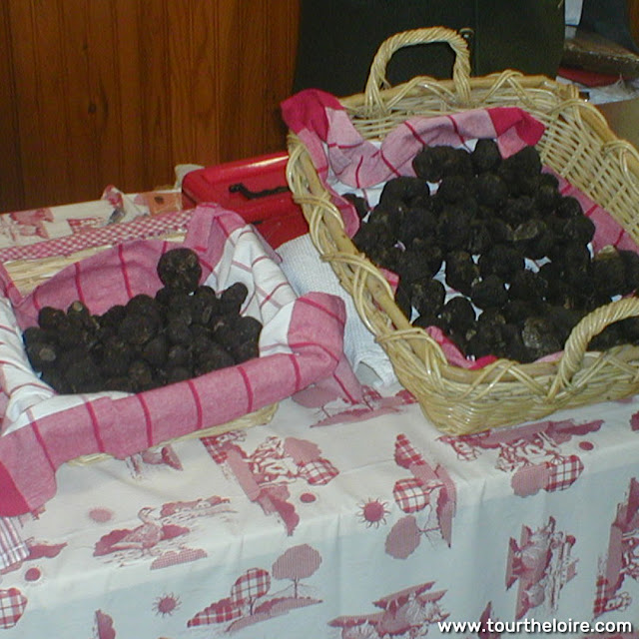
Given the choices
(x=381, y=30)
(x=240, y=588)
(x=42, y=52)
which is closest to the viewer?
(x=240, y=588)

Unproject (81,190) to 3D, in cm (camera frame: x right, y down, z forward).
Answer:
(-57, -31, 212)

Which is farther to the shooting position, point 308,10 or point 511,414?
point 308,10

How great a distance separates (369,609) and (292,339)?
24 cm

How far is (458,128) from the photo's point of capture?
3.37 feet

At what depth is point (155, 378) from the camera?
785mm

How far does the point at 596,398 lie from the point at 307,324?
0.28 metres

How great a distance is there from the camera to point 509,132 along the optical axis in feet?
3.47

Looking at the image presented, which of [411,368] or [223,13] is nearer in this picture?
[411,368]

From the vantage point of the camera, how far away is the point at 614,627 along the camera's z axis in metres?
0.86

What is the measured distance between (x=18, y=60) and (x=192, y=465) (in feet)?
4.76

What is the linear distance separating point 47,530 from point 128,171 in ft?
5.17

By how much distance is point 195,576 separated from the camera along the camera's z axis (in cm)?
68

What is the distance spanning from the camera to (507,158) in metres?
1.03

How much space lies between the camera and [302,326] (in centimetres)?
79

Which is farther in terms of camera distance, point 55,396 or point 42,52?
point 42,52

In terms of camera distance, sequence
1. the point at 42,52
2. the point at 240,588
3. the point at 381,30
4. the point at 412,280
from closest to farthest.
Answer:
the point at 240,588
the point at 412,280
the point at 381,30
the point at 42,52

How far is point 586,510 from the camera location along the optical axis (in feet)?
2.65

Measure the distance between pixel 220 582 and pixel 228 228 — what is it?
0.39m

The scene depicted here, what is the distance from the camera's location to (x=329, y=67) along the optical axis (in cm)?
158

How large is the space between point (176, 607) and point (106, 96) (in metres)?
1.58

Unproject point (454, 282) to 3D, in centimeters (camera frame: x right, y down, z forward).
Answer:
(14, -4, 91)

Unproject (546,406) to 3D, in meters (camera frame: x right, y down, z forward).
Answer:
(0.20, 0.08, 0.77)
